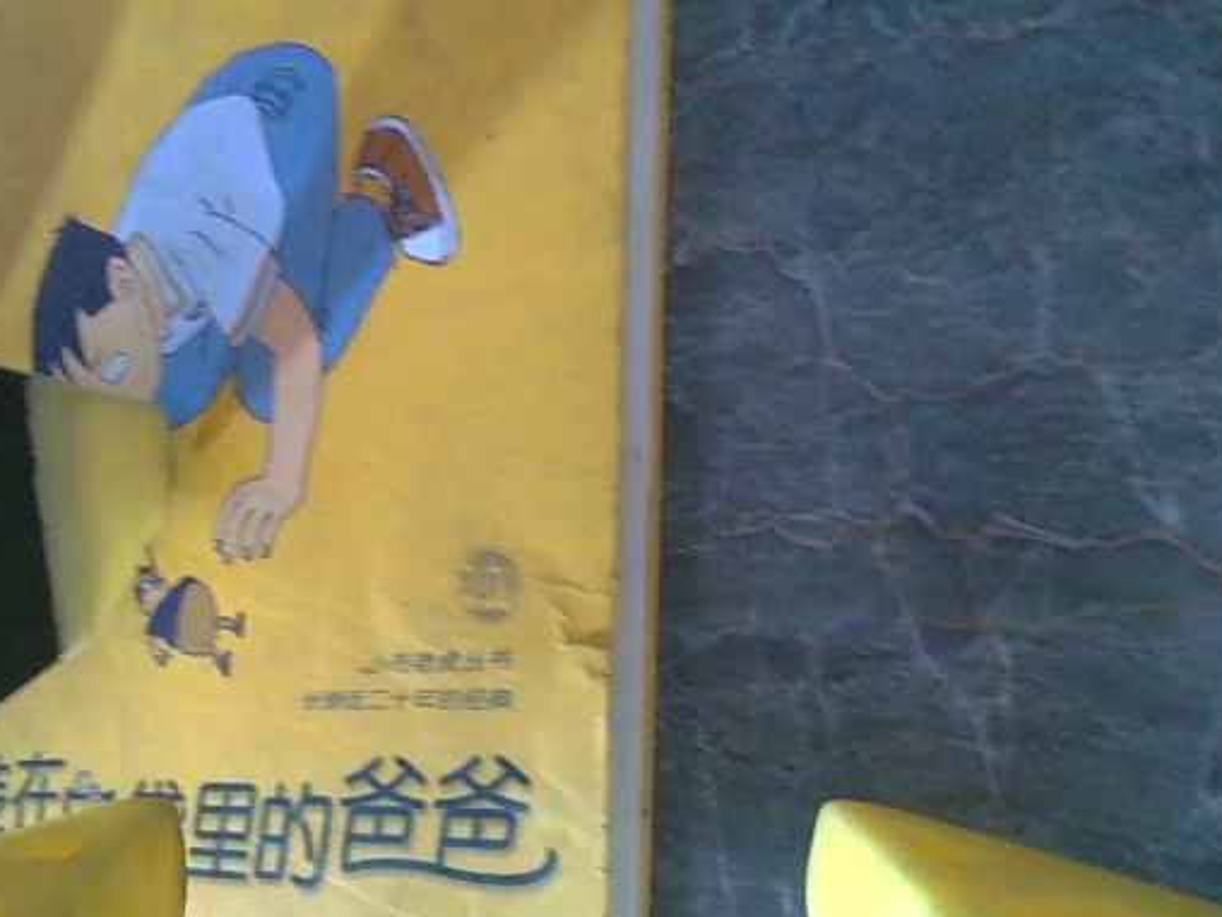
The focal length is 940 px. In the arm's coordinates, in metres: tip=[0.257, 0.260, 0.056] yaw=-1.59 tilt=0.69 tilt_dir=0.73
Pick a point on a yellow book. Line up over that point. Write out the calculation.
Yellow book: at (306, 186)
Spot straight below the gripper: (620, 771)
Gap right in the image ≈ -0.047 m
Gap up in the image ≈ 0.082 m
Image right, in the arm's axes = (cos(yaw), sin(yaw)) = (cos(-1.59), sin(-1.59)) = (-0.019, -1.000)
Image up, in the arm's axes = (-sin(yaw), cos(yaw)) = (1.000, -0.019)
Move = gap right × image right + gap up × image up = -0.047 × (-0.019, -1.000) + 0.082 × (1.000, -0.019) = (0.083, 0.045) m
New position = tip + move = (0.257, 0.260) + (0.083, 0.045) = (0.340, 0.305) m
Distance to move = √(0.083² + 0.045²) = 0.094 m
Lined up before moving (within 0.02 m)? 0.094 ≥ 0.02, so no
